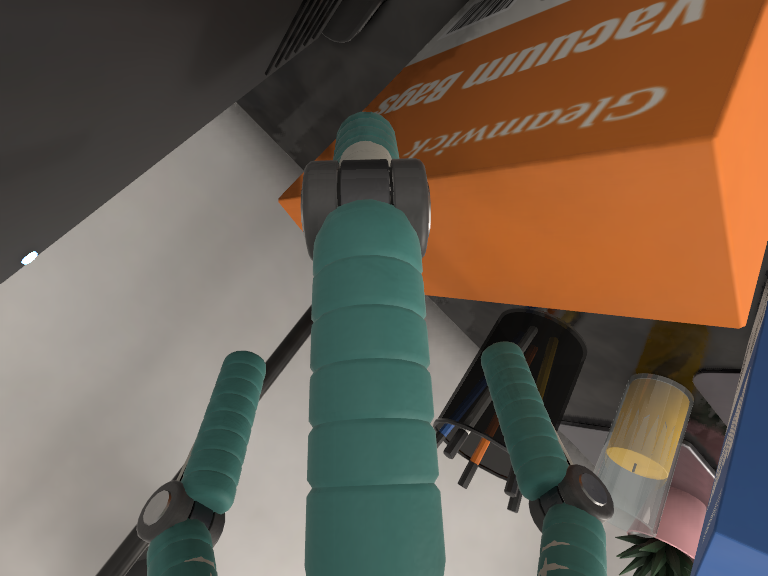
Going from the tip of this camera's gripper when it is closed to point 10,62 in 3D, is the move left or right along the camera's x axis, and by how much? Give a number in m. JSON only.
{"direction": "left", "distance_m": 0.074}

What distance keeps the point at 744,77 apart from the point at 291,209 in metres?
0.14

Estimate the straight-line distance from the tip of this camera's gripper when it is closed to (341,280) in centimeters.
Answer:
8.2

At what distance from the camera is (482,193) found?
0.11 metres

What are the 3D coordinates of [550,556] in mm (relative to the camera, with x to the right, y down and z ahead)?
(36, 58, 98)

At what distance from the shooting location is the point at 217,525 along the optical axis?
11.3 cm

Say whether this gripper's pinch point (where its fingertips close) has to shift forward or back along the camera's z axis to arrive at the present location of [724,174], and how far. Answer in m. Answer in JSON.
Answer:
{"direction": "back", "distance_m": 0.055}

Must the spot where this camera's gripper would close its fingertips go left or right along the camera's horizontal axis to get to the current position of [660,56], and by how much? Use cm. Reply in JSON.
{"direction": "right", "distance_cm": 6.3}

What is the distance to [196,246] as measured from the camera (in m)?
0.43

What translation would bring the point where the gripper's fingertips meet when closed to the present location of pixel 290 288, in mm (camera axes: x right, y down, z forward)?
(-94, -7, 344)

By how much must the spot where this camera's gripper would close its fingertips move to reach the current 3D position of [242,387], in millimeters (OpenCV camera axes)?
(-38, 22, 2)

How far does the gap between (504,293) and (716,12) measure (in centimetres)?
8.1

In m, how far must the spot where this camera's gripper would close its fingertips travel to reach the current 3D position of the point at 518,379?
0.05

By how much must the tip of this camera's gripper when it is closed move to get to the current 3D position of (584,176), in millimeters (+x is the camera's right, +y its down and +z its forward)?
(44, -30, -41)

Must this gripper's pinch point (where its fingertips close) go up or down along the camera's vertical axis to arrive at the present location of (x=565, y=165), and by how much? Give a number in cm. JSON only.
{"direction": "up", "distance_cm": 3.2}

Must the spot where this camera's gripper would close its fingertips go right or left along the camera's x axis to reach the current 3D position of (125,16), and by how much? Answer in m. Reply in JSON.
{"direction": "left", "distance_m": 0.061}

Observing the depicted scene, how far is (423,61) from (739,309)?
16.1 centimetres

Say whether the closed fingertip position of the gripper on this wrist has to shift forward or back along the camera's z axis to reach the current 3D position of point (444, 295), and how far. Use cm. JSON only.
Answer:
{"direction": "forward", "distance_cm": 2.7}

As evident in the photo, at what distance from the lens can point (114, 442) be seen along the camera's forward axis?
0.38 meters

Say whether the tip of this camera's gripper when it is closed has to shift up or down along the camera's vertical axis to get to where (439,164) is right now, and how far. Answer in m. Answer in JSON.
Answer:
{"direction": "up", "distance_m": 0.040}
